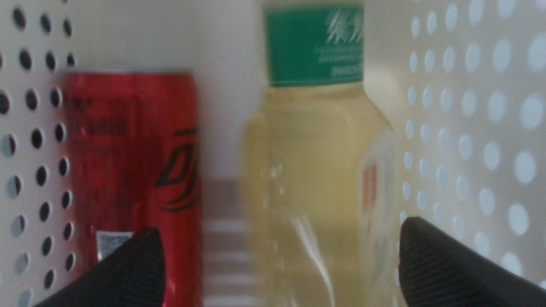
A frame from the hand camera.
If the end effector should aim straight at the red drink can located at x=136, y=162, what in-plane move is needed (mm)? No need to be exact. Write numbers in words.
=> left: sixty-eight millimetres, up: three millimetres
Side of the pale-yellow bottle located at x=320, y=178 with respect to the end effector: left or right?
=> right
